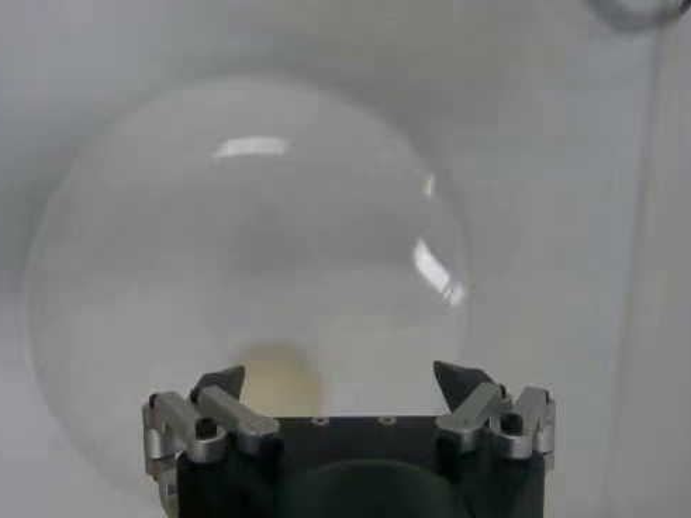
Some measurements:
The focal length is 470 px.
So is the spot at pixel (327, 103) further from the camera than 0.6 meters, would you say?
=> No.
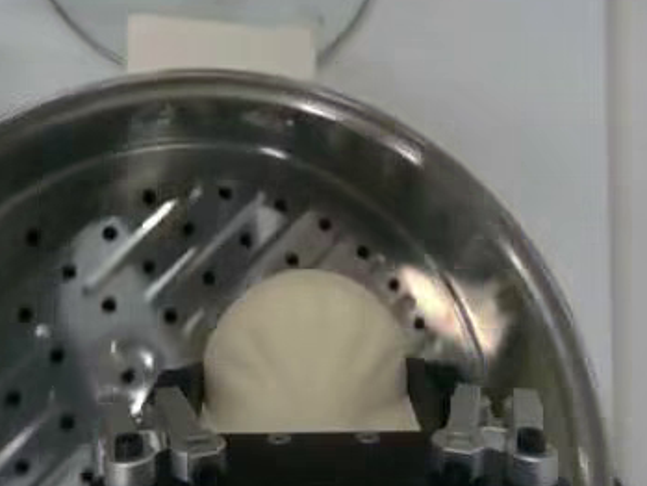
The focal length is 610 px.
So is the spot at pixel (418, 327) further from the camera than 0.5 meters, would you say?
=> No.
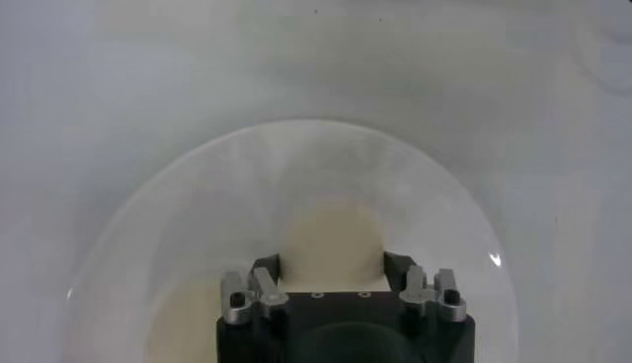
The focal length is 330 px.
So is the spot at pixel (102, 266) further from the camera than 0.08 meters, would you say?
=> Yes.
